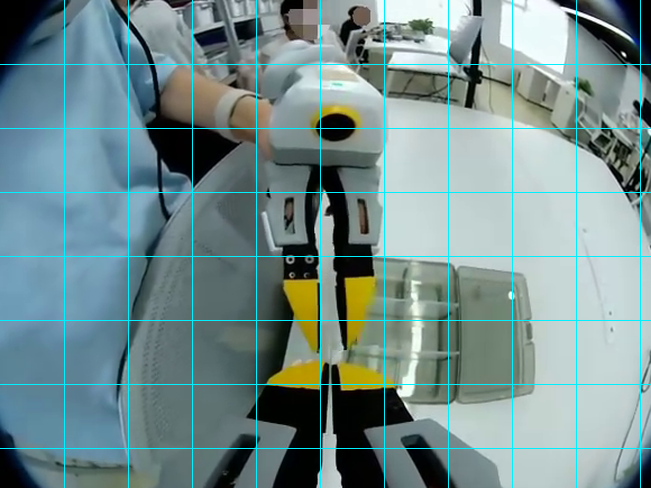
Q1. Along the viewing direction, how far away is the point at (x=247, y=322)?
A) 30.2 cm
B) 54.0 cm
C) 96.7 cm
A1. A

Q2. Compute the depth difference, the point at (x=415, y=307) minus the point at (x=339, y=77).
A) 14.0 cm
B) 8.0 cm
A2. A

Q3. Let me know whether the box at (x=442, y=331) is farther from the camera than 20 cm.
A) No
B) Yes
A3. B

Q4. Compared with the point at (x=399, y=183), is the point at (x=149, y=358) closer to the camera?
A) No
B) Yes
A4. B

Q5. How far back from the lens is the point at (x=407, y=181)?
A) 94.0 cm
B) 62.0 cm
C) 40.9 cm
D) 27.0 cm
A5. C

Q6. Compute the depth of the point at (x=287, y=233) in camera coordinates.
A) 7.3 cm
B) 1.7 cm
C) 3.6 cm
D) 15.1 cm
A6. D

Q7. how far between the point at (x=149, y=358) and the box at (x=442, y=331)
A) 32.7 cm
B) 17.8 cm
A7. A

